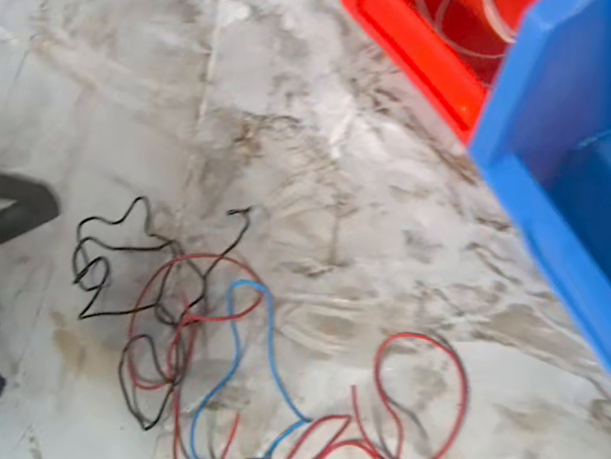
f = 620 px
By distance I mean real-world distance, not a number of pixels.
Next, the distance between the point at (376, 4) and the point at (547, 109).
approx 11.5cm
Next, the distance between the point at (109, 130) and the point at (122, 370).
approx 14.1cm
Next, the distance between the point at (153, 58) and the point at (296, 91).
approx 10.7cm
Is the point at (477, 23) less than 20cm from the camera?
No.
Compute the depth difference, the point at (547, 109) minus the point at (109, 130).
Something like -18.4cm.
